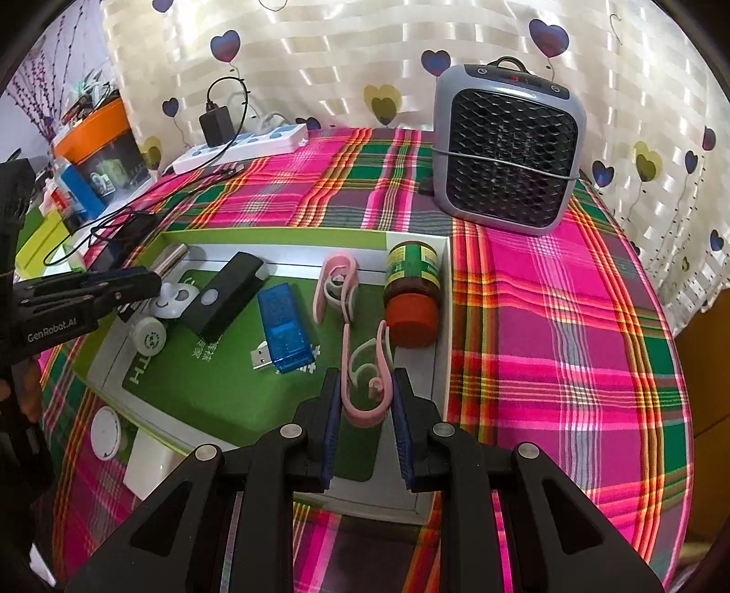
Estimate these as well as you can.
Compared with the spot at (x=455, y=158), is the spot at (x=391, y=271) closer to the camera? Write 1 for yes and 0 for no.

1

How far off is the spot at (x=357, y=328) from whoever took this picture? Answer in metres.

0.163

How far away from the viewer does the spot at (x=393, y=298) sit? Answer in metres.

0.141

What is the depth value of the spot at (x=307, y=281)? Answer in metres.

0.187

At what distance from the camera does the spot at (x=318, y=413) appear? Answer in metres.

0.089

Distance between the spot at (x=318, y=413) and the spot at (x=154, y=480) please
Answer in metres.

0.107

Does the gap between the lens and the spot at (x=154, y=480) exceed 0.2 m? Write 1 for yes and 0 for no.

0

